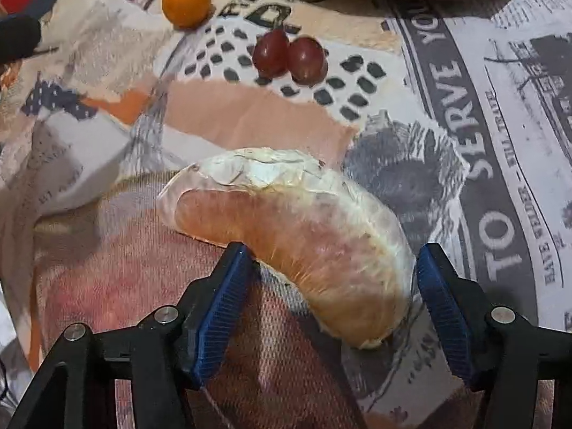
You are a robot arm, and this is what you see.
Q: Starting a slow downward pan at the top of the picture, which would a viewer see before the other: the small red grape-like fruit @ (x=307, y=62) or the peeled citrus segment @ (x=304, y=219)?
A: the small red grape-like fruit
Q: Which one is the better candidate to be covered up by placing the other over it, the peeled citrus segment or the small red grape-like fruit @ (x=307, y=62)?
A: the small red grape-like fruit
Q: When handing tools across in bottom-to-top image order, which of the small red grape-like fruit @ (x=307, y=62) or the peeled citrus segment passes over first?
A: the peeled citrus segment
